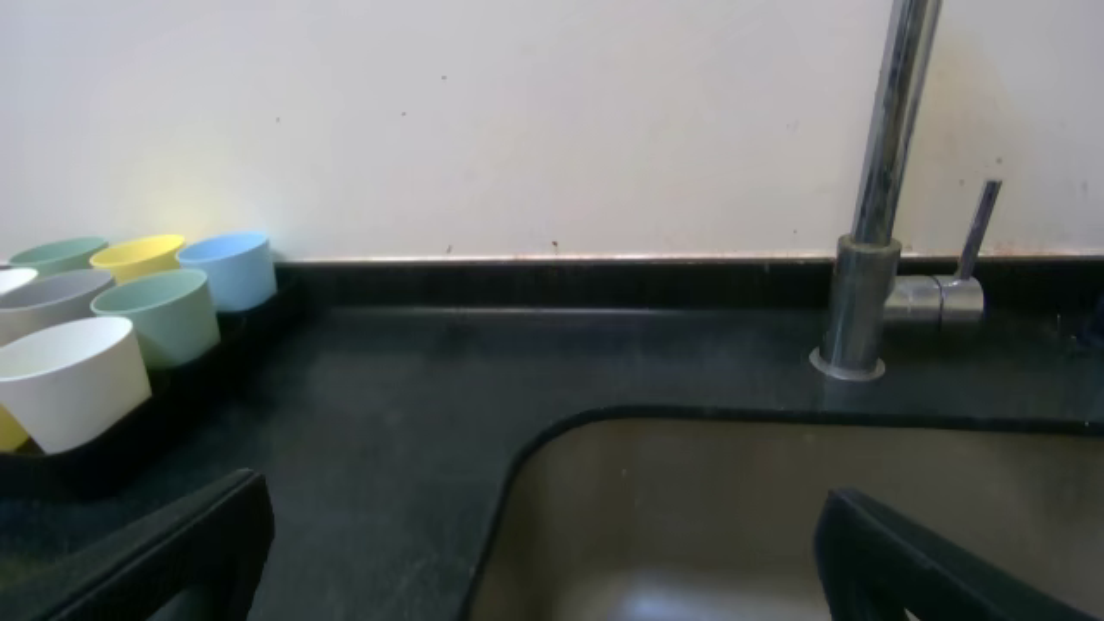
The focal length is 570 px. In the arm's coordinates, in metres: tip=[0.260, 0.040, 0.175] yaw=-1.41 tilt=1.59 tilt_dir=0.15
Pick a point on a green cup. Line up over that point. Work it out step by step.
Green cup: pixel (178, 319)
Spot straight below the gripper: below the picture
Offset right in the picture ≈ -0.277 m
Offset up in the picture ≈ 0.276 m
Picture right, in the arm's axes = (cos(yaw), sin(yaw)) = (cos(-1.41), sin(-1.41)) = (0.160, -0.987)
Picture up, in the arm's axes = (-sin(yaw), cos(yaw)) = (0.987, 0.160)
Move = offset right × picture right + offset up × picture up = -0.277 × (0.160, -0.987) + 0.276 × (0.987, 0.160) = (0.228, 0.318) m
New position = tip + move = (0.260, 0.040) + (0.228, 0.318) = (0.488, 0.358) m
Distance to move = √(0.228² + 0.318²) = 0.391 m
Already lined up (within 0.02 m)? 0.391 ≥ 0.02, so no
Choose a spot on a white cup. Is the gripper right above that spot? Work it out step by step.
White cup: pixel (75, 382)
Spot straight below the gripper: below the picture
Offset right in the picture ≈ -0.287 m
Offset up in the picture ≈ 0.192 m
Picture right, in the arm's axes = (cos(yaw), sin(yaw)) = (cos(-1.41), sin(-1.41)) = (0.160, -0.987)
Picture up, in the arm's axes = (-sin(yaw), cos(yaw)) = (0.987, 0.160)
Move = offset right × picture right + offset up × picture up = -0.287 × (0.160, -0.987) + 0.192 × (0.987, 0.160) = (0.144, 0.314) m
New position = tip + move = (0.260, 0.040) + (0.144, 0.314) = (0.404, 0.354) m
Distance to move = √(0.144² + 0.314²) = 0.345 m
Lined up (within 0.02 m)? 0.345 ≥ 0.02, so no
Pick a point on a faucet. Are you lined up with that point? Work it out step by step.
Faucet: pixel (880, 295)
Spot straight below the gripper: below the picture
Offset right in the picture ≈ 0.198 m
Offset up in the picture ≈ 0.251 m
Picture right, in the arm's axes = (cos(yaw), sin(yaw)) = (cos(-1.41), sin(-1.41)) = (0.160, -0.987)
Picture up, in the arm's axes = (-sin(yaw), cos(yaw)) = (0.987, 0.160)
Move = offset right × picture right + offset up × picture up = 0.198 × (0.160, -0.987) + 0.251 × (0.987, 0.160) = (0.279, -0.155) m
New position = tip + move = (0.260, 0.040) + (0.279, -0.155) = (0.539, -0.115) m
Distance to move = √(0.279² + (-0.155)²) = 0.319 m
Lined up (within 0.02 m)? 0.319 ≥ 0.02, so no
